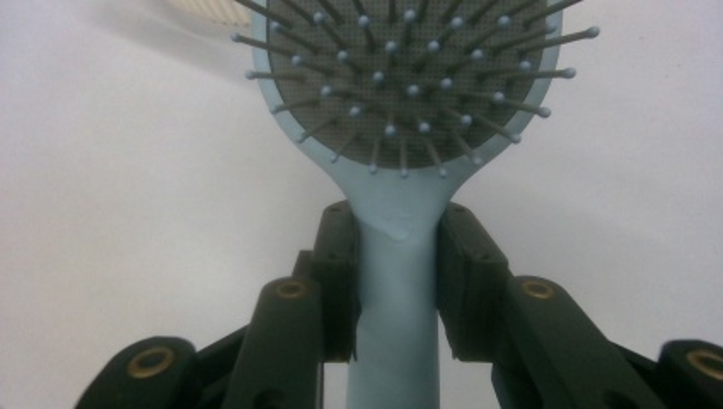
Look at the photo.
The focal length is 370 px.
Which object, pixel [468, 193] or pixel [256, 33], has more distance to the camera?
Pixel [468, 193]
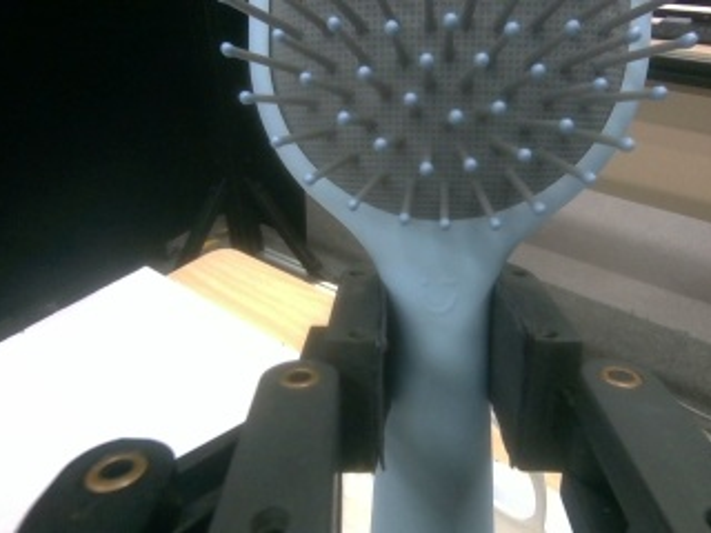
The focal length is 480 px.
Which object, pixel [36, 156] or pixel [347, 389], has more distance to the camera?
Pixel [36, 156]
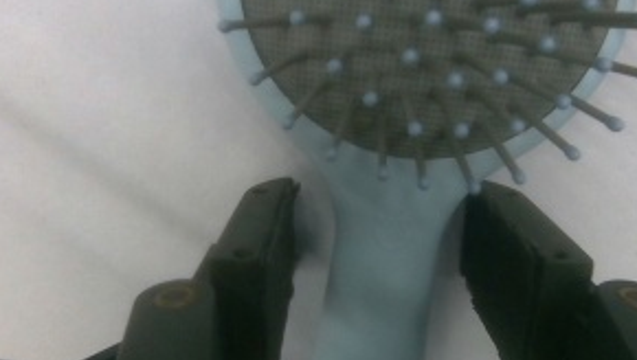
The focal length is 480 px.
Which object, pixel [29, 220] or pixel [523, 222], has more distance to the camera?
Pixel [29, 220]
